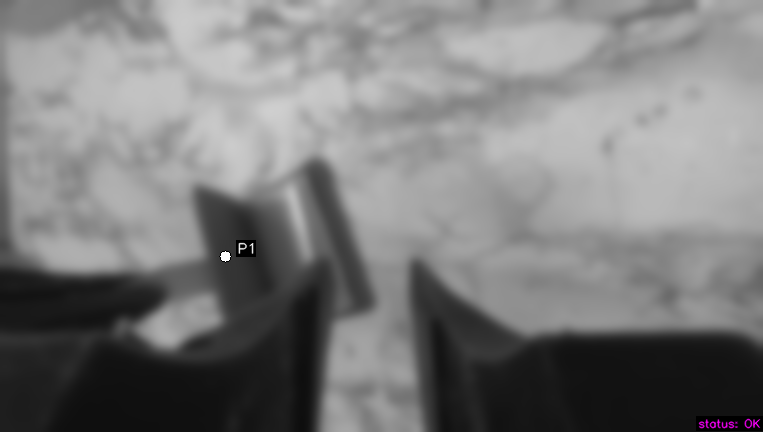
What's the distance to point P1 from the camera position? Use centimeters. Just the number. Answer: 23.7
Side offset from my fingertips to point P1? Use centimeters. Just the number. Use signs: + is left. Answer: 9.1
